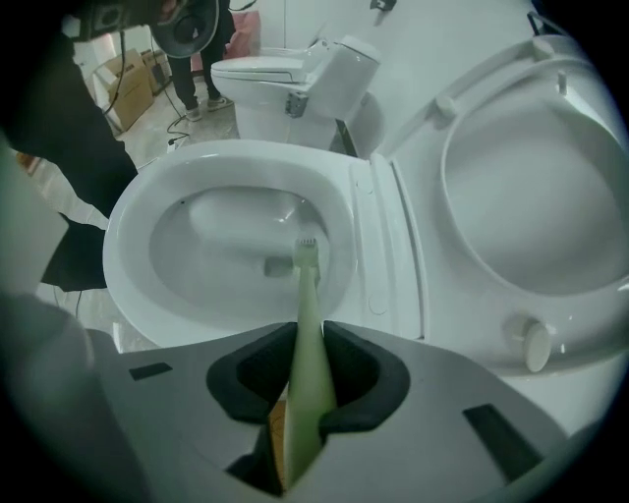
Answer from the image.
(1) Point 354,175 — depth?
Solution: 25.6 centimeters
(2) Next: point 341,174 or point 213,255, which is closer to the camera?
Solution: point 341,174
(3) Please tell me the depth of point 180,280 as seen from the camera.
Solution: 25.8 centimeters
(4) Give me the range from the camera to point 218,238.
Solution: 32.8 centimeters
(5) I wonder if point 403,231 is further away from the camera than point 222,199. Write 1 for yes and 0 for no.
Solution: 0
